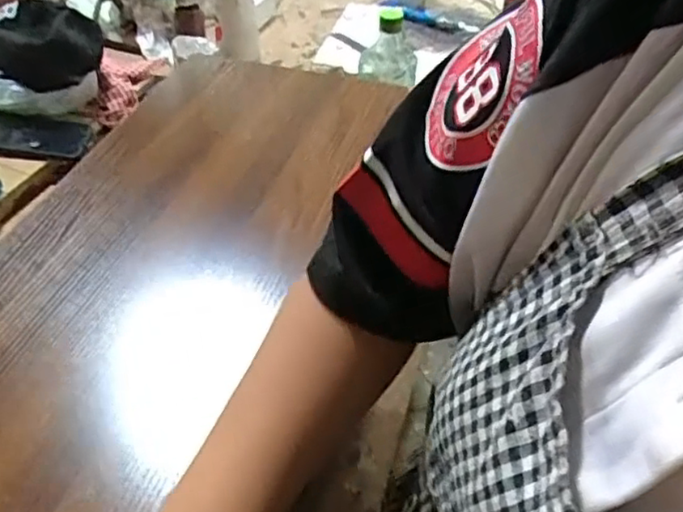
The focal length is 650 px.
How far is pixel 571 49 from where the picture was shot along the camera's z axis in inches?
9.24

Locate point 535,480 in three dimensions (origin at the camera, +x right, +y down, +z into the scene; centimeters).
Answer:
(6.7, 7.9, 22.5)

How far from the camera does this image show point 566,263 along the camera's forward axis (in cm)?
24.9

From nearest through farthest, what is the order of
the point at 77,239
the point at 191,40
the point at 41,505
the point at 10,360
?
the point at 41,505
the point at 10,360
the point at 77,239
the point at 191,40

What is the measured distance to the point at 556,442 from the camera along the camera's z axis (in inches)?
8.41

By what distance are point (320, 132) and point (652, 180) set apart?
0.498 meters

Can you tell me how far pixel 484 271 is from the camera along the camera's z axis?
31.3 centimetres

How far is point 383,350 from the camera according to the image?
37.0 cm

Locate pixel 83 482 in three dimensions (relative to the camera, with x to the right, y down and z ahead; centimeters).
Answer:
(-16.5, 14.5, 39.3)

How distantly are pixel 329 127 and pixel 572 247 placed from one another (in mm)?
480

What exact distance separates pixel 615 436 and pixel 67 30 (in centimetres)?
101.9

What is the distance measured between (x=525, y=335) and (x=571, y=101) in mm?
87

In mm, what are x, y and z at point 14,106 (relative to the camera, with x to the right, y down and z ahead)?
(-495, -226, 960)

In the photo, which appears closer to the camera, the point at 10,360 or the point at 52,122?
the point at 10,360

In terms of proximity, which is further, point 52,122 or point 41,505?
point 52,122

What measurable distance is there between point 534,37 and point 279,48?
1.112 metres

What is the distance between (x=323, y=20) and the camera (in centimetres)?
135.0

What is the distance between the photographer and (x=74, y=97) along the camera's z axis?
3.254 feet

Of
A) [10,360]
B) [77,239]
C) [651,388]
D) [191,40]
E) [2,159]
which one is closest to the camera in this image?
[651,388]

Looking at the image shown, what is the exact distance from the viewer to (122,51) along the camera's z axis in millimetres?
1261

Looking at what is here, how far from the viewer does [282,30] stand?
1367 mm

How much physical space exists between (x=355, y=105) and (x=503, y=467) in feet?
1.781
